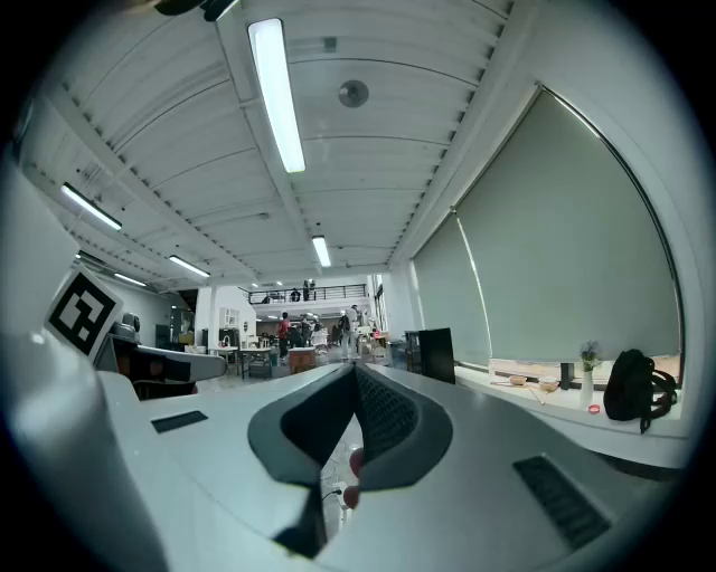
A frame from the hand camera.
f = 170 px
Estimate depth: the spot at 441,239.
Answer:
2412 mm
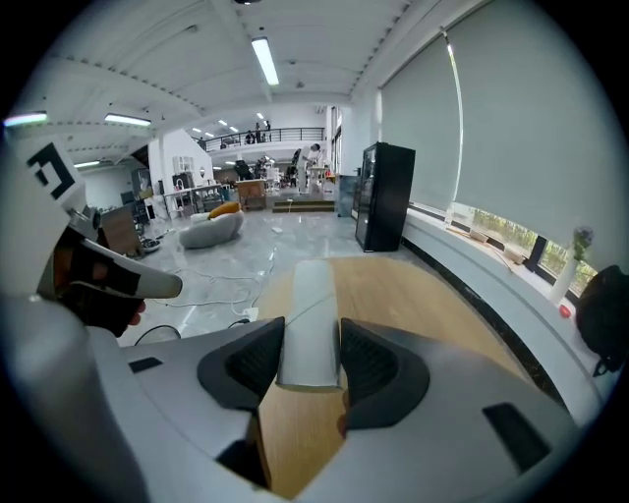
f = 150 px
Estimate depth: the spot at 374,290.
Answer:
341 mm
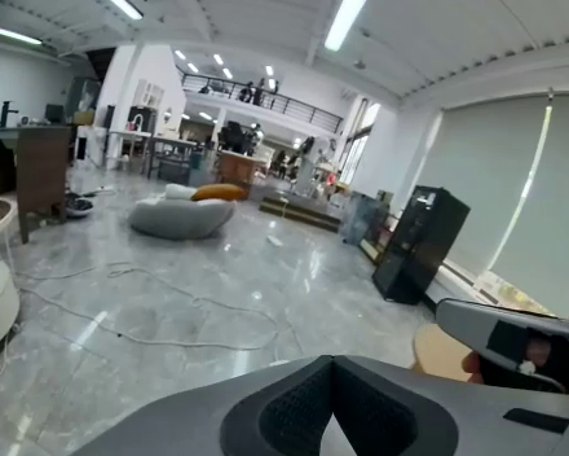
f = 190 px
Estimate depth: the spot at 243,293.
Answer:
1133 mm
